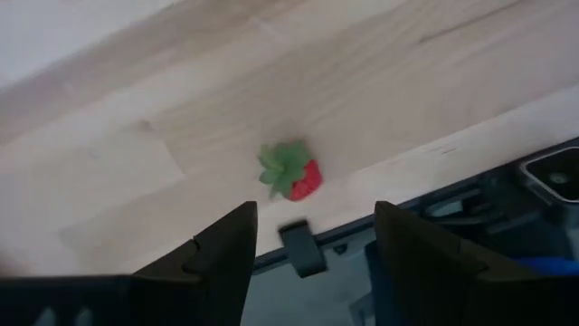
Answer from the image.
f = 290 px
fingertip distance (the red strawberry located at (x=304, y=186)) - 7 centimetres
